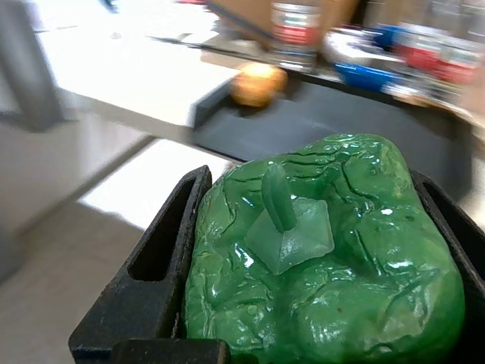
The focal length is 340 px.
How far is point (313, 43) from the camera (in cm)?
68.7
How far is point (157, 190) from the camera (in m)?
1.58
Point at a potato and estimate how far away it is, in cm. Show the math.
Location: (257, 83)
Opposite edges: (254, 108), (263, 63)
Span in the image = sqrt((263 - 254)^2 + (108 - 63)^2) = 46 px
Physical span: about 7.7 cm
Depth = focal length * physical span / span in the image = 340 * 7.7 / 46 = 56.9 cm
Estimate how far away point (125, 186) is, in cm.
158.7
